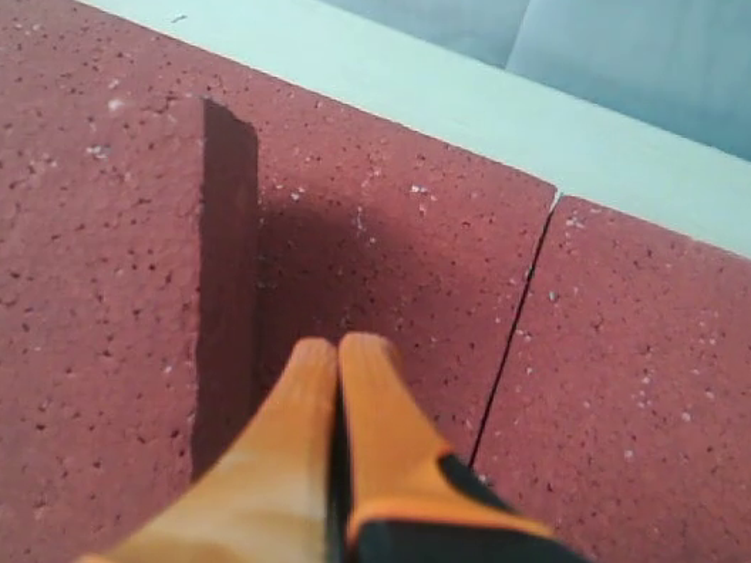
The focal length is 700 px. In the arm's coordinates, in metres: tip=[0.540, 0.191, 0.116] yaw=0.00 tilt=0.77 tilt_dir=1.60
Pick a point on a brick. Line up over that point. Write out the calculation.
Brick: pixel (646, 424)
Where the gripper would land: (342, 441)
Offset right in the image ~ 0.090 m
Offset up in the image ~ 0.007 m
Image right, in the arm's axes = (cos(yaw), sin(yaw)) = (cos(0.00), sin(0.00)) = (1.000, 0.000)
Image up, in the arm's axes = (-sin(yaw), cos(yaw)) = (0.000, 1.000)
Move = offset right * image right + offset up * image up = 0.090 * (1.000, 0.000) + 0.007 * (0.000, 1.000) = (0.090, 0.007) m
New position = tip + move = (0.540, 0.191) + (0.090, 0.007) = (0.630, 0.198) m
Length of the move = sqrt(0.090**2 + 0.007**2) = 0.090 m
Lined up already (within 0.02 m)? 0.090 >= 0.02, so no
